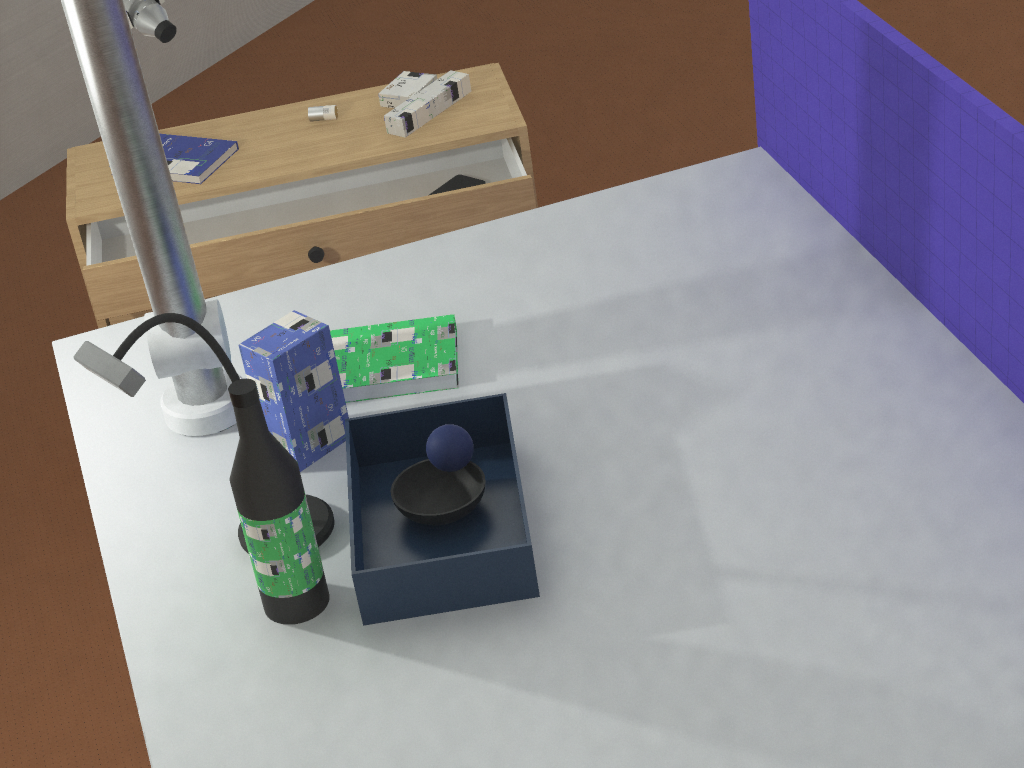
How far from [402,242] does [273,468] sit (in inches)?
49.23

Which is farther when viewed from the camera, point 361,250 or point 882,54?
point 361,250

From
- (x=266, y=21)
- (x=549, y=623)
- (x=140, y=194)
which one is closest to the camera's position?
(x=549, y=623)

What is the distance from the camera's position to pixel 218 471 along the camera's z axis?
2413 millimetres

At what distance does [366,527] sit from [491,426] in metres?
0.21

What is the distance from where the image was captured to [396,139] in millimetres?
3370

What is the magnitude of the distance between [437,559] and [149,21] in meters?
1.04

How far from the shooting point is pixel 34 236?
14.993 feet

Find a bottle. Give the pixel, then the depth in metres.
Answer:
[150,19], 2.716 metres

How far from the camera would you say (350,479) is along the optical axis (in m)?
2.23

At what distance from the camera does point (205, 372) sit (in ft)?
8.06

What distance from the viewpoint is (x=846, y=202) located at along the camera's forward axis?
2670 mm

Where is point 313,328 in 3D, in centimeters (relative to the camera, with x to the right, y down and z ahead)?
(-24.3, -6.8, 233.9)

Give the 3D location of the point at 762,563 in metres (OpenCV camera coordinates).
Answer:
(0.280, 0.200, 2.133)

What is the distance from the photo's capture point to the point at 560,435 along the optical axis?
238.2 centimetres

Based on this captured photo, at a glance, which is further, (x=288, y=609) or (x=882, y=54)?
(x=882, y=54)

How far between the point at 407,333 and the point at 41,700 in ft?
3.54

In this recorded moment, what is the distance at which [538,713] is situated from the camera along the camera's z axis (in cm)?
198.3
